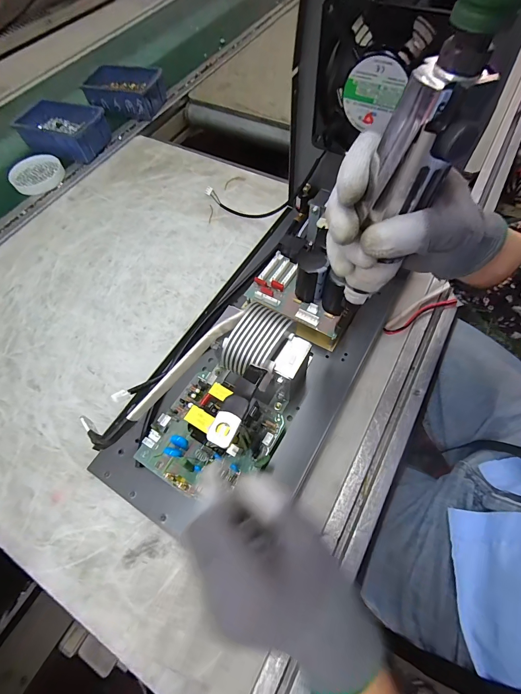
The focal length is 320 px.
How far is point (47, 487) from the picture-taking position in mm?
333

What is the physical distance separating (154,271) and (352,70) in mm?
324

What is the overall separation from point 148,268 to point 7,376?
8.79 inches

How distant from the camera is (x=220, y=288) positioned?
0.438 m

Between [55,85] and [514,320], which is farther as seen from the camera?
[55,85]

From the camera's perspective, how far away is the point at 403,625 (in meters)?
0.378

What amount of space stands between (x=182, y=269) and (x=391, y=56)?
322 millimetres

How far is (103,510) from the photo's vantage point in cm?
32.0

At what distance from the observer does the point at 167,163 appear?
0.580 metres

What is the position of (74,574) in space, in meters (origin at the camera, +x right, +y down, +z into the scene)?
(-0.173, 0.211, 0.296)

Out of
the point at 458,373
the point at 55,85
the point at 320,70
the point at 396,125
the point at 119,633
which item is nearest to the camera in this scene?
the point at 396,125

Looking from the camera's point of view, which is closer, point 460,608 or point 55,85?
point 460,608

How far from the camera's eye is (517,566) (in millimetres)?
301

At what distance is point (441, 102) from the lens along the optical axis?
0.468 ft

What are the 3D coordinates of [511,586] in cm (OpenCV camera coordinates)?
(23.5, 22.4, 29.9)

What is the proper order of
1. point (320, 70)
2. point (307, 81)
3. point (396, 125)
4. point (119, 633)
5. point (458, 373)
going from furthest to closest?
1. point (458, 373)
2. point (307, 81)
3. point (320, 70)
4. point (119, 633)
5. point (396, 125)

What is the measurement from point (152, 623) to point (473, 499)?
0.368 meters

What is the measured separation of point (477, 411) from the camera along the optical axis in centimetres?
44.5

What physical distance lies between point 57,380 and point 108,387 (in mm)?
67

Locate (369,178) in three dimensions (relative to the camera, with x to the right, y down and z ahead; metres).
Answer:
(0.061, -0.095, 0.180)

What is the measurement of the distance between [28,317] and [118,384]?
0.174m

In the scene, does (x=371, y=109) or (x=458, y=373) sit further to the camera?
(x=458, y=373)

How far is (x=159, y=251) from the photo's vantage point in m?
0.478
